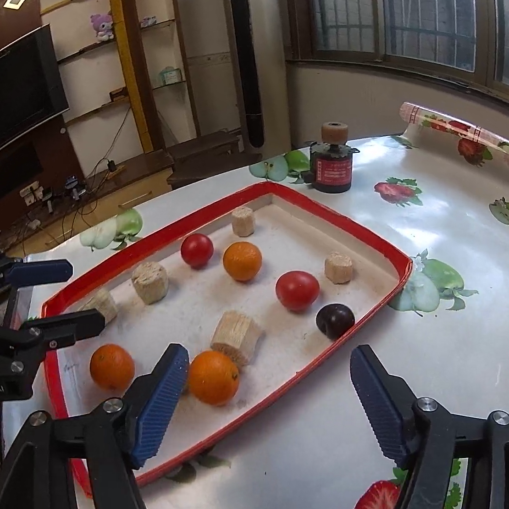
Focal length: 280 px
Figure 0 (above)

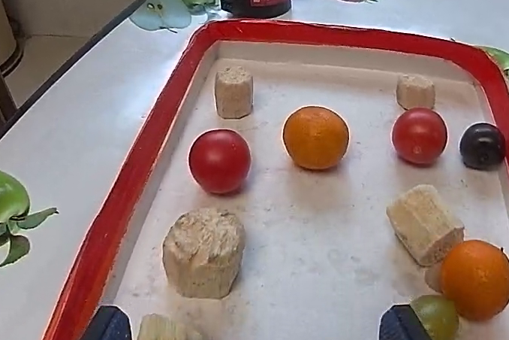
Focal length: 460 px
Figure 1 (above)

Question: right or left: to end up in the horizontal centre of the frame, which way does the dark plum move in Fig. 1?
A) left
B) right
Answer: A)

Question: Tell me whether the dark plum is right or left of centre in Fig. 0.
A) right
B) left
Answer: A)

